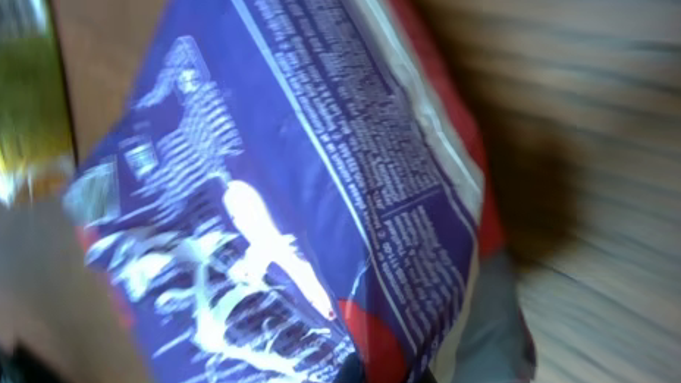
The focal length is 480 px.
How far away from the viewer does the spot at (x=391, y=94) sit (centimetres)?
about 10.4 cm

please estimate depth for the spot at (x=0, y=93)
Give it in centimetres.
about 22.9 cm

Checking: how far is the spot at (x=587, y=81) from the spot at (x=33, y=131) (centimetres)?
about 24.7 cm

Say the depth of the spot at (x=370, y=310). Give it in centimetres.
about 8.1 cm

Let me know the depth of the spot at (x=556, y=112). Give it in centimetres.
about 11.6 cm

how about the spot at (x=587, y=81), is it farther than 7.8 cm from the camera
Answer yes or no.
yes

